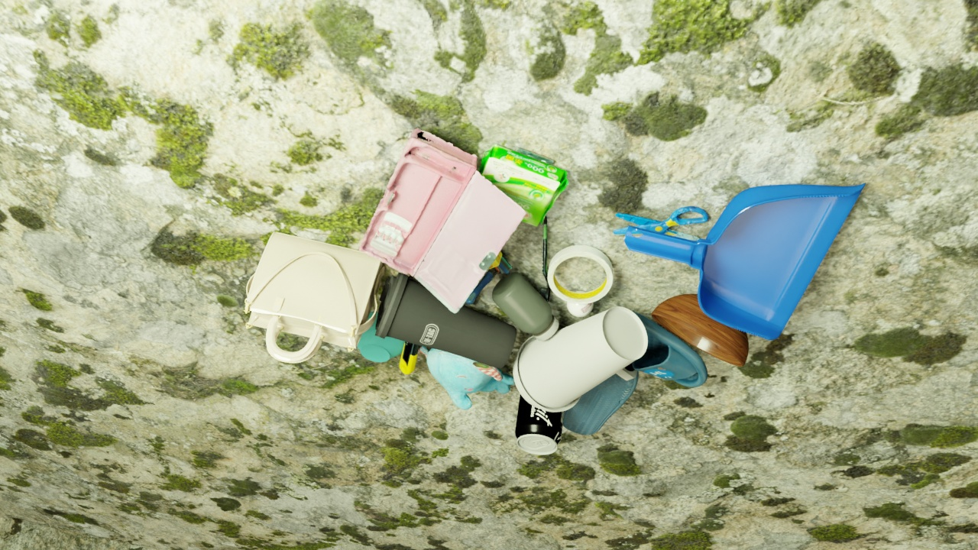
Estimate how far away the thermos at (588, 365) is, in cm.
108.5
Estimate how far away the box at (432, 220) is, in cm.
93.5
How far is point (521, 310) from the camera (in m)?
1.041
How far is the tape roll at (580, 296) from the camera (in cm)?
102.0
